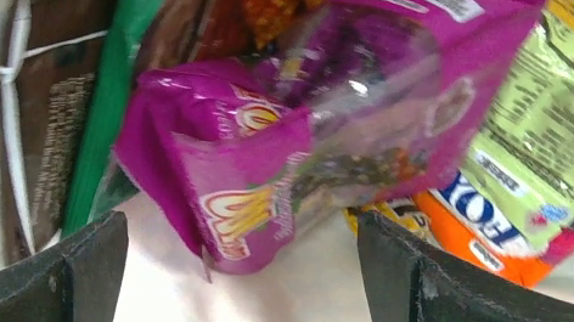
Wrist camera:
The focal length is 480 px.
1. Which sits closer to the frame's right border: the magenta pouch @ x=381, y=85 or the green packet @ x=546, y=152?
the green packet
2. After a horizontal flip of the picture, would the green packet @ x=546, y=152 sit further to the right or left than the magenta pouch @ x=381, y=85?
left
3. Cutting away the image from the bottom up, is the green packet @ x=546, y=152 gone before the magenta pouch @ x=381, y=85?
yes
